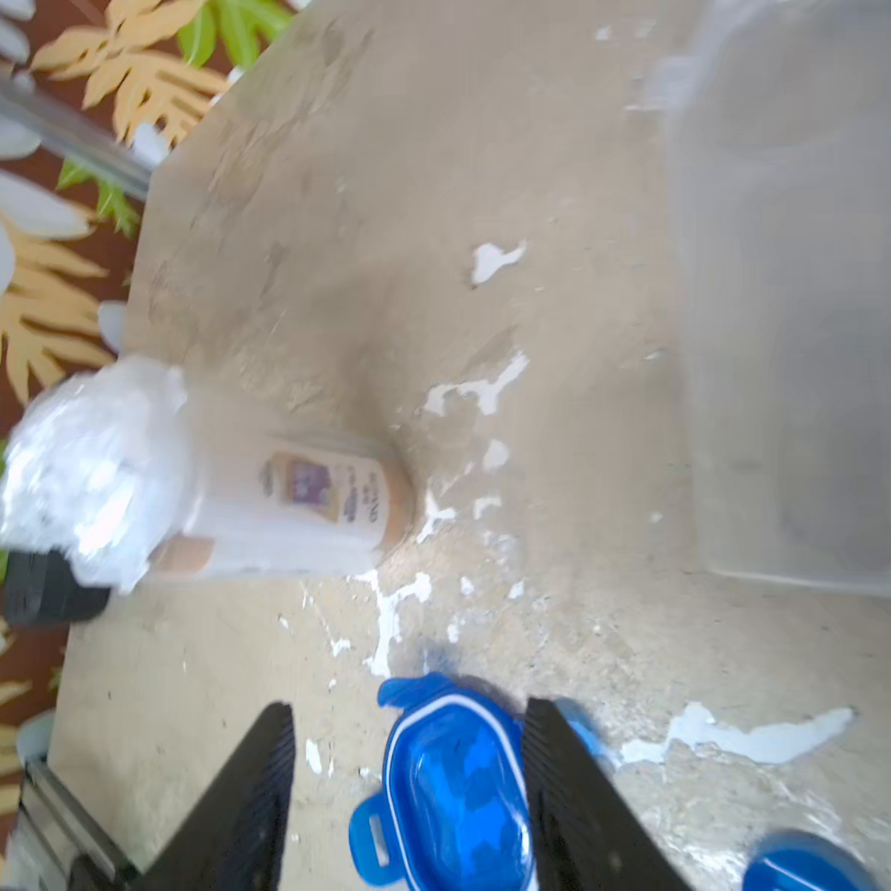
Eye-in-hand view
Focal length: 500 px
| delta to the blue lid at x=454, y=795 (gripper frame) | 0.9 inches to the right, 5.6 inches down and 2.8 inches forward |
